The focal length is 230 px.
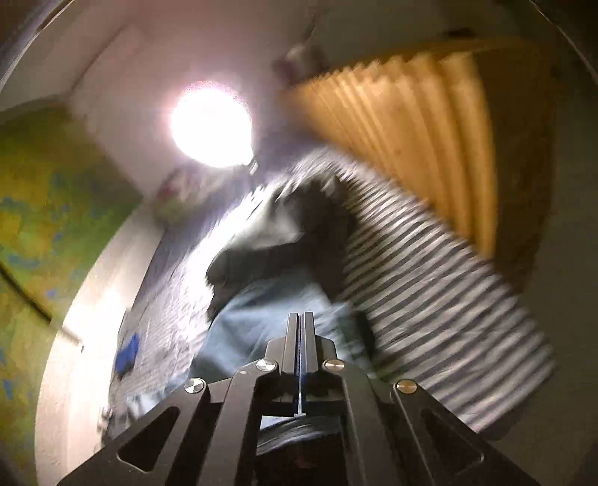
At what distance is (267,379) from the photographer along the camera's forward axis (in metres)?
0.069

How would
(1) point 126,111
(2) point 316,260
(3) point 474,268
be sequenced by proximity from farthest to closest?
(1) point 126,111 → (2) point 316,260 → (3) point 474,268

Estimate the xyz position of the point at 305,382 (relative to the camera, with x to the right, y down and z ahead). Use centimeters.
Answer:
(0.2, 4.4, 7.1)

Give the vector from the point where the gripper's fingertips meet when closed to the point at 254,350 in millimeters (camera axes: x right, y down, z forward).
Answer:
(-53, 75, 123)

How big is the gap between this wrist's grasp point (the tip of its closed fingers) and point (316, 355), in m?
0.048

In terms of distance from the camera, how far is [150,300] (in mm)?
833

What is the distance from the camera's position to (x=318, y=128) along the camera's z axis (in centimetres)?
78.7

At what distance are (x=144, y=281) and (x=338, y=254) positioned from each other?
4.036 ft

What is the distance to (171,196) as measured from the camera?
145.2cm

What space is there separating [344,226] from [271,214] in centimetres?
14.8

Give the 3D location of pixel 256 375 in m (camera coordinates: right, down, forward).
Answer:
(-0.014, 0.040, 0.068)

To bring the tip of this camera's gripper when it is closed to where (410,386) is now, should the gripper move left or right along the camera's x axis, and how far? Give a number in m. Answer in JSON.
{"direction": "right", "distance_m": 0.034}

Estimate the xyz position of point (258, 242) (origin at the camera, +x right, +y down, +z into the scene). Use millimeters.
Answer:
(-68, -24, 388)

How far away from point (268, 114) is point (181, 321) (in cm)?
134.9

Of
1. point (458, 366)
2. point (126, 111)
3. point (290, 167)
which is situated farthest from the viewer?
point (126, 111)

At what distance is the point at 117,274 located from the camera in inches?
45.55

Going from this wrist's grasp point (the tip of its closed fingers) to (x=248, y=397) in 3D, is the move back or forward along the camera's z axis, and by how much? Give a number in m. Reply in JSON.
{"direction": "back", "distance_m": 0.072}

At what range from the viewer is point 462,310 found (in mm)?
224

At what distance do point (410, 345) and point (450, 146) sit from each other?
23.8 cm

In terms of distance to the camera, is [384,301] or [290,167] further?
[290,167]

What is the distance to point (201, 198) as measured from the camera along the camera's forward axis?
4.875ft

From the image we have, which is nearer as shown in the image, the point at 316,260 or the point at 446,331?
the point at 446,331

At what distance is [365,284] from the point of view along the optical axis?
1.119 feet

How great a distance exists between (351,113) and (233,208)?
0.546m

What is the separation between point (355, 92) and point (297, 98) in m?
0.554

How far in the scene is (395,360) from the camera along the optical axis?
243 mm

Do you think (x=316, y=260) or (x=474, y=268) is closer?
(x=474, y=268)
